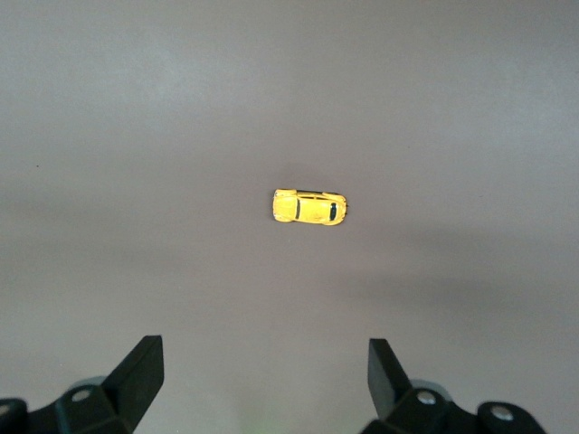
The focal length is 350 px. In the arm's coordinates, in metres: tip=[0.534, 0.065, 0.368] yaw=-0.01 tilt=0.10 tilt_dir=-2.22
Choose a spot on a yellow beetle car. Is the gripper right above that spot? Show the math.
Yellow beetle car: at (294, 205)
Going straight down, the gripper lands at: (296, 213)
Offset right in the image ≈ -0.003 m
Offset up in the image ≈ 0.010 m
Image right, in the arm's axes = (cos(yaw), sin(yaw)) = (cos(-0.01), sin(-0.01)) = (1.000, -0.010)
Image up, in the arm's axes = (-sin(yaw), cos(yaw)) = (0.010, 1.000)
Move = offset right · image right + offset up · image up = -0.003 · (1.000, -0.010) + 0.010 · (0.010, 1.000) = (-0.003, 0.010) m
Target = tip + move = (0.534, 0.065) + (-0.003, 0.010) = (0.531, 0.075) m
Distance to move = √((-0.003)² + 0.010²) = 0.010 m
Lined up (within 0.02 m)? 0.010 < 0.02, so yes
